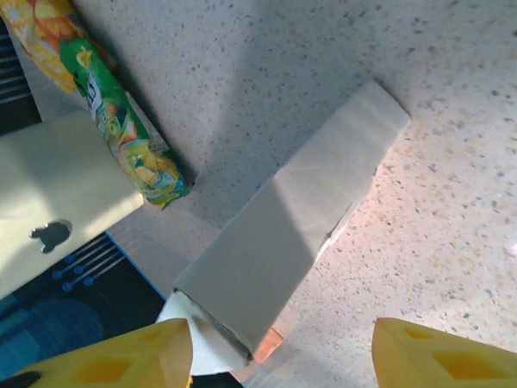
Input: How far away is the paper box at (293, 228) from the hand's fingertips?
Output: About 0.038 m straight-line.
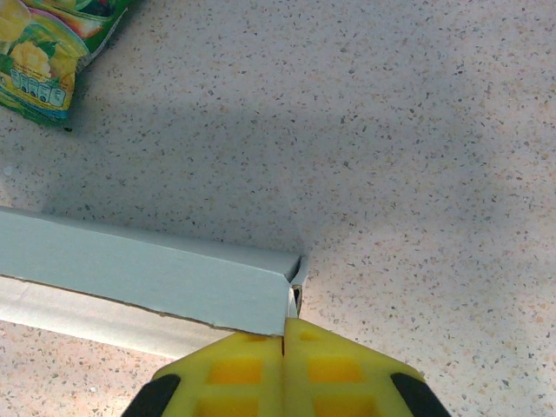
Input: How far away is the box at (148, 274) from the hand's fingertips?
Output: About 0.043 m straight-line.
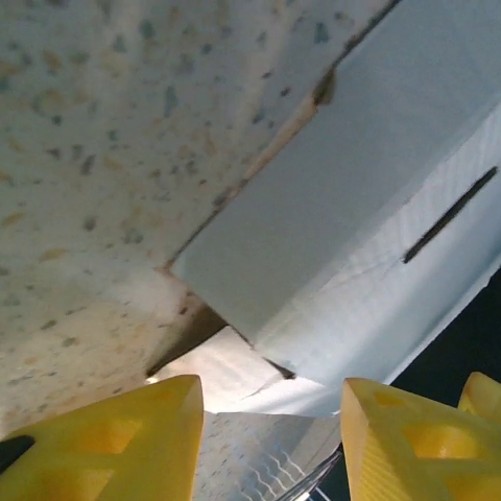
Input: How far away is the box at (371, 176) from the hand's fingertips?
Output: About 0.054 m straight-line.
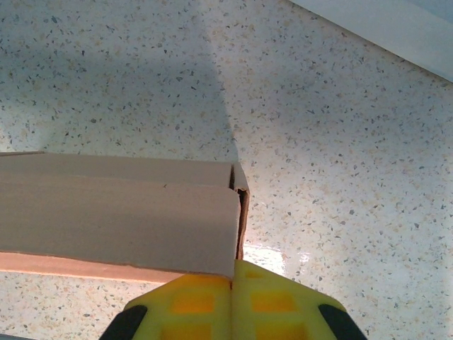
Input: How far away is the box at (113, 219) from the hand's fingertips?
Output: About 0.043 m straight-line.
